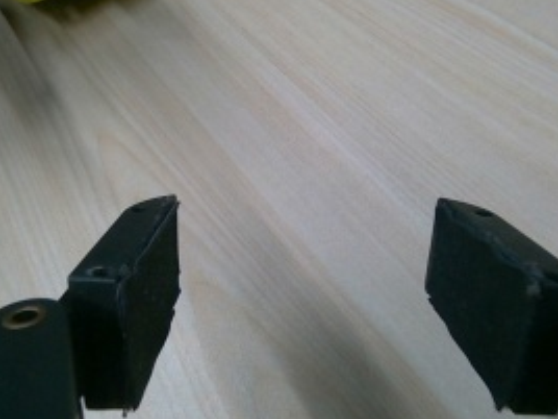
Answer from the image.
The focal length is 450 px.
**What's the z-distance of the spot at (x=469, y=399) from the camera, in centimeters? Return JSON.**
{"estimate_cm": 12.4}

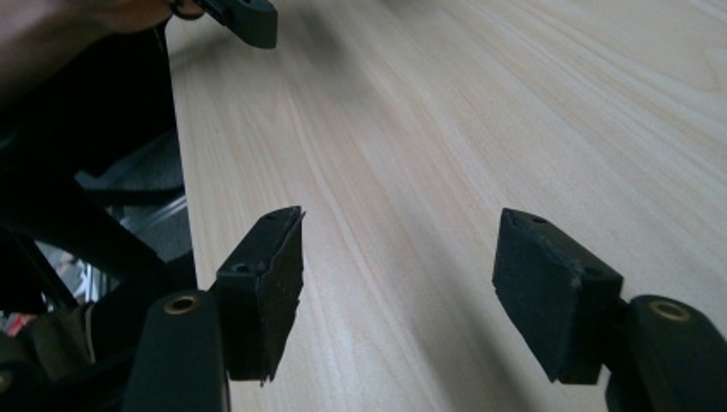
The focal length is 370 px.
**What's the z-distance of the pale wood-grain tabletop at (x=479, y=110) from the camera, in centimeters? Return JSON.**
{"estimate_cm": 17.7}

